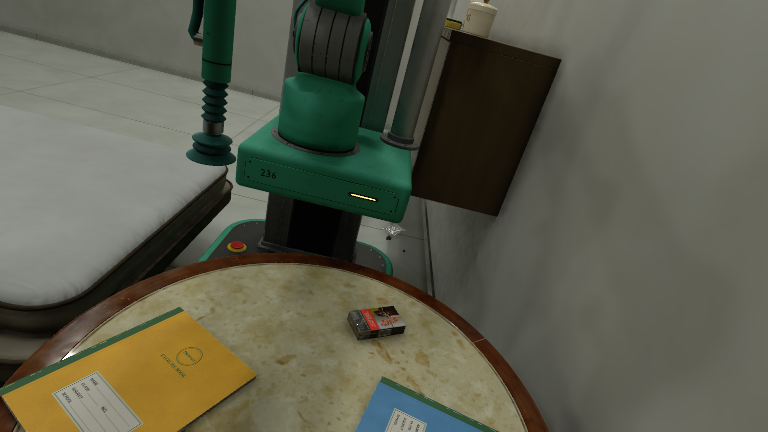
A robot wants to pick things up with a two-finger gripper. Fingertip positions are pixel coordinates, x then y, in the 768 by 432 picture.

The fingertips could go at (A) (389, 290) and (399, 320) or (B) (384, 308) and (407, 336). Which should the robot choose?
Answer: B

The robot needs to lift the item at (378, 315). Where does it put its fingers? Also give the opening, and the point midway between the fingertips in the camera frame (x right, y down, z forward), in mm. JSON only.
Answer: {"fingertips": [[365, 306], [395, 344]], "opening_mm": 82, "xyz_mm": [-6, 159, 599]}

